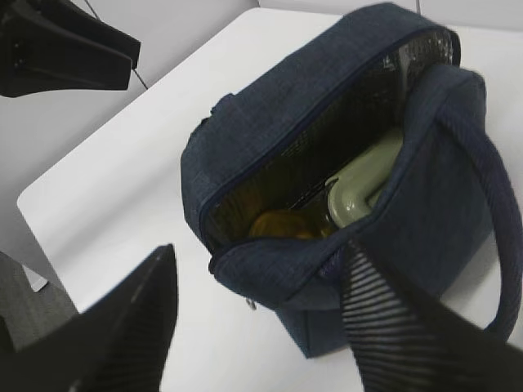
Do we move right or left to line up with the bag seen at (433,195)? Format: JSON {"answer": "right"}
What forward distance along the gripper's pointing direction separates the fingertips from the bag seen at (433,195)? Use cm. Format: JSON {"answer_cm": 9.7}
